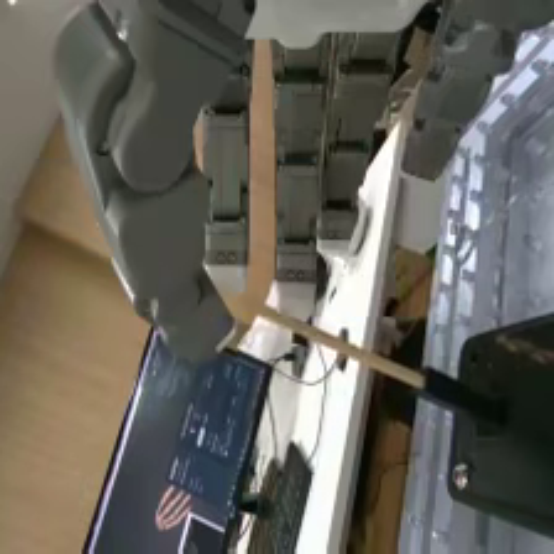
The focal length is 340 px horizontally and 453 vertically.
quick q: the black plate at (513, 426) under 4.9 inches from the cam?
(A) Yes
(B) No
=> B
So how far away from us is the thin wooden chopstick at (352, 352) in this picture?
(A) 3 inches
(B) 7 inches
(C) 2 inches
(D) 13 inches
=> B
please estimate depth for the point at (426, 23)
(A) 23 inches
(B) 43 inches
(C) 81 inches
(D) 150 inches
=> C
From where the camera stands, is the point at (471, 174) or the point at (243, 399) closer?
(A) the point at (243, 399)
(B) the point at (471, 174)
=> B
From this vantage point, how far off is the point at (13, 228)?
(A) 48 inches
(B) 13 inches
(C) 25 inches
(D) 95 inches
=> D
What is the depth value of the point at (3, 251)?
(A) 94 inches
(B) 43 inches
(C) 20 inches
=> A
Kindly provide the distance between the thin wooden chopstick at (352, 352) and the black plate at (513, 426).
(A) 3 inches
(B) 2 inches
=> A
Checking: how far is the point at (532, 523) from my camera right now?
(A) 8 inches
(B) 5 inches
=> B
